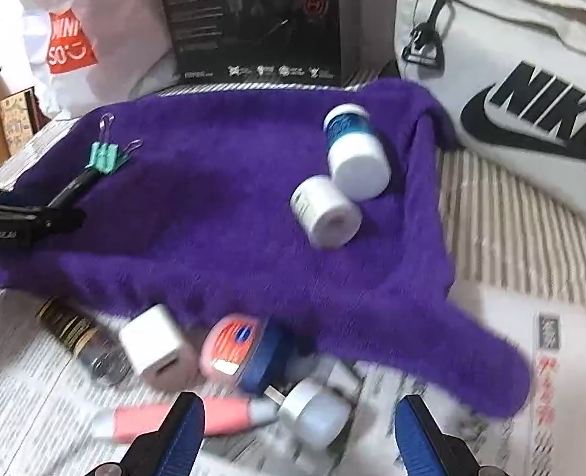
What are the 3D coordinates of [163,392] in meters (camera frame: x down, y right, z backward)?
(0.071, -0.062, -0.158)

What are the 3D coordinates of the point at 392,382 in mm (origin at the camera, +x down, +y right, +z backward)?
(63, 45, -153)

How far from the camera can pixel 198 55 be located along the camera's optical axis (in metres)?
0.412

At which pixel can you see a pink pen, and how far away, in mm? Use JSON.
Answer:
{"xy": [225, 416], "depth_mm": 140}

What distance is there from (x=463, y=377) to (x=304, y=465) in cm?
7.6

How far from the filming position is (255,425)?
142 mm

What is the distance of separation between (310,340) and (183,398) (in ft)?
0.242

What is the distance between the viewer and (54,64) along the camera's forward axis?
0.368 meters

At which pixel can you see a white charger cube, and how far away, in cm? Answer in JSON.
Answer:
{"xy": [159, 352], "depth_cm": 15.0}

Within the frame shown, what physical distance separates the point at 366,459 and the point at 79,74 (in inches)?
19.23

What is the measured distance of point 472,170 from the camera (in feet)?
0.869

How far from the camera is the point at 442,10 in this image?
230mm

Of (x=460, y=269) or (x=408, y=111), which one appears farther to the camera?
(x=408, y=111)

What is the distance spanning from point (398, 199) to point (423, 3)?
0.552ft

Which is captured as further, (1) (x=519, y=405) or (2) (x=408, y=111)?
(2) (x=408, y=111)

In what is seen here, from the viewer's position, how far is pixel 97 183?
29.7 centimetres

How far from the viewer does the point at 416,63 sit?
261mm

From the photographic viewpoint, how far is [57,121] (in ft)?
1.530

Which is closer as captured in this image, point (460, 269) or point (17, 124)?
point (460, 269)
